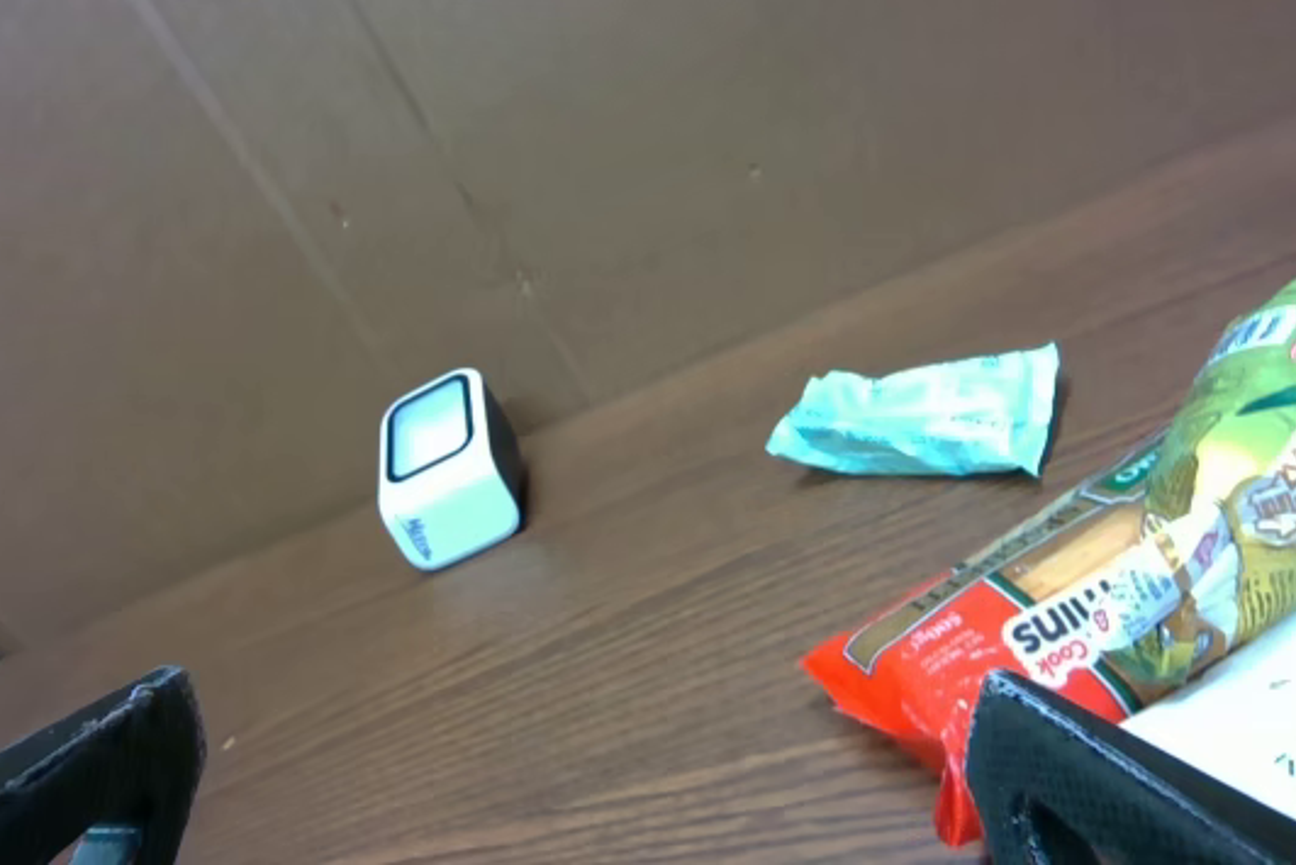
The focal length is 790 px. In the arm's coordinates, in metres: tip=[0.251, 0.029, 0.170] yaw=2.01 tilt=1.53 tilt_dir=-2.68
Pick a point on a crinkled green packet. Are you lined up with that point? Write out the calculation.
Crinkled green packet: pixel (948, 417)
Spot straight below the gripper: below the image
Error right in the image ≈ 0.108 m
Error up in the image ≈ 0.272 m
Image right, in the arm's axes = (cos(yaw), sin(yaw)) = (cos(2.01), sin(2.01)) = (-0.425, 0.905)
Image up, in the arm's axes = (-sin(yaw), cos(yaw)) = (-0.905, -0.425)
Move = error right · image right + error up · image up = 0.108 · (-0.425, 0.905) + 0.272 · (-0.905, -0.425) = (-0.292, -0.018) m
Target = tip + move = (0.251, 0.029) + (-0.292, -0.018) = (-0.041, 0.011) m
Length of the move = √((-0.292)² + (-0.018)²) = 0.293 m
Lined up (within 0.02 m)? 0.293 ≥ 0.02, so no
